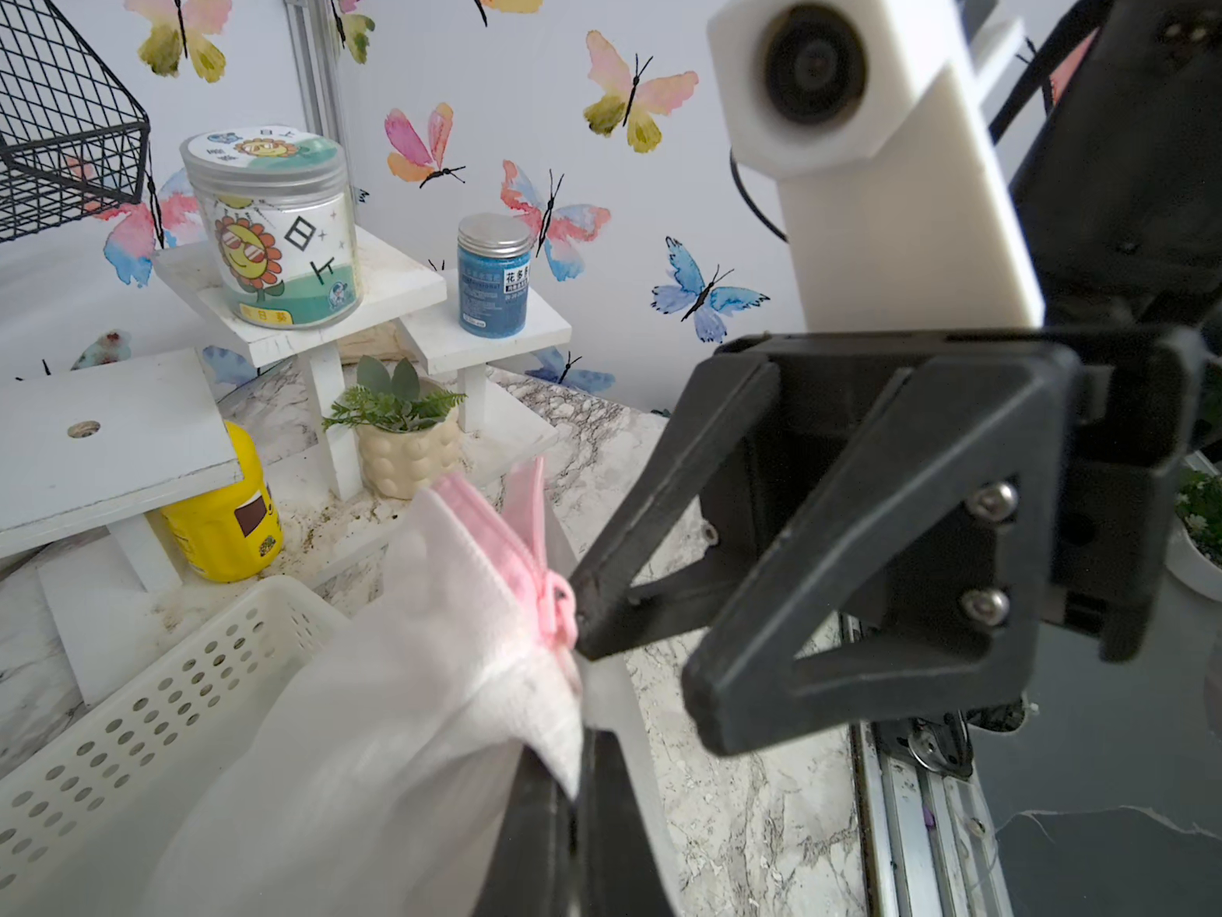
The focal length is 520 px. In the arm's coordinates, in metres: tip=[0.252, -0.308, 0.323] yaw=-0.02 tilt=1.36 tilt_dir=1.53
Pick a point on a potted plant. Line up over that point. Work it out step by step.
Potted plant: pixel (407, 444)
Going straight down, the gripper lands at: (565, 755)
Error right in the picture ≈ -0.125 m
Error up in the picture ≈ 0.342 m
Picture right, in the arm's axes = (cos(yaw), sin(yaw)) = (cos(-0.02), sin(-0.02)) = (1.000, -0.020)
Picture up, in the arm's axes = (-sin(yaw), cos(yaw)) = (0.020, 1.000)
Move = error right × picture right + error up × picture up = -0.125 × (1.000, -0.020) + 0.342 × (0.020, 1.000) = (-0.118, 0.345) m
New position = tip + move = (0.252, -0.308) + (-0.118, 0.345) = (0.134, 0.037) m
Length of the move = √((-0.118)² + 0.345²) = 0.365 m
Already lined up (within 0.02 m)? 0.365 ≥ 0.02, so no
